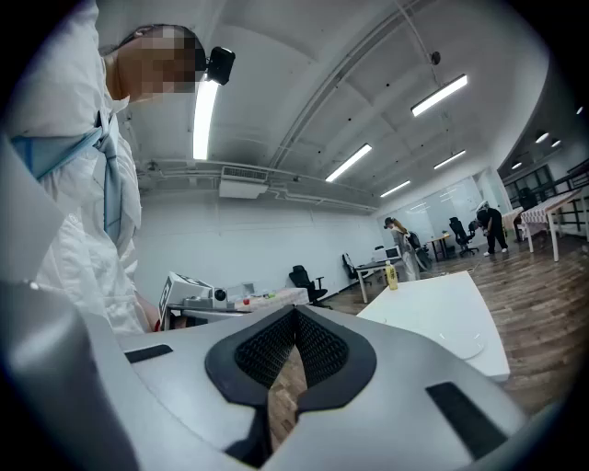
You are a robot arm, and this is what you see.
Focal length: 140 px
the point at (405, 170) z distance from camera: 13.2 ft.
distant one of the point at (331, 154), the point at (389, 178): The point at (389, 178).
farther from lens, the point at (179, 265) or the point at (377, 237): The point at (377, 237).
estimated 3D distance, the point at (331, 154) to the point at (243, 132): 6.8 ft.
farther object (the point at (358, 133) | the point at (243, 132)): The point at (358, 133).
